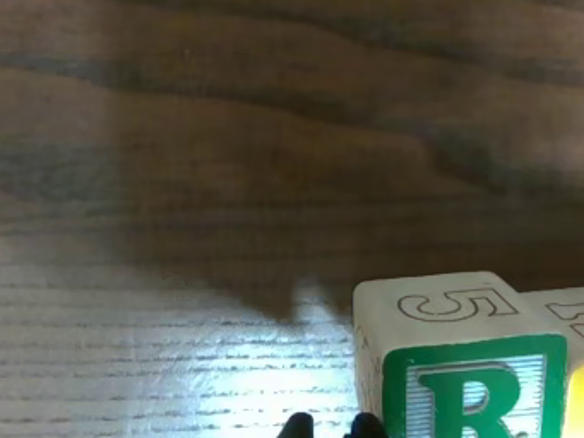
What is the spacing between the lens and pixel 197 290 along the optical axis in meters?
0.111

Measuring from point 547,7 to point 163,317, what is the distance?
3.69 inches

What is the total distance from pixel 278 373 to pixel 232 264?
0.026 metres

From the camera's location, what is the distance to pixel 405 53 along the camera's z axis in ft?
0.334

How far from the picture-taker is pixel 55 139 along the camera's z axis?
0.339 feet

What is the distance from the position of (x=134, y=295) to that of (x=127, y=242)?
0.011 meters

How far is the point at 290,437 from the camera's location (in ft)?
0.268

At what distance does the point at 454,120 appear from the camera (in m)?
0.105

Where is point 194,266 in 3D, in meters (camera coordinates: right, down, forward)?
(-0.019, 0.009, 0.110)

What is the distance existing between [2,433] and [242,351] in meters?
0.053

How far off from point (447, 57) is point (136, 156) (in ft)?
0.197

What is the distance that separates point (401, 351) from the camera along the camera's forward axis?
8.1cm

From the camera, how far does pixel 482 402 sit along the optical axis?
82 mm

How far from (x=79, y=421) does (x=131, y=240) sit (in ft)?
0.137

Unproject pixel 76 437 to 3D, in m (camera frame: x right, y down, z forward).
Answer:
(-0.045, 0.046, 0.118)

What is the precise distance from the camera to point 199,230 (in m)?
0.108

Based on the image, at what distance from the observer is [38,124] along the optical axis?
10.2cm

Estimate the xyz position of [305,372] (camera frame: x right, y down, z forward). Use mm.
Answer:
(3, 32, 116)
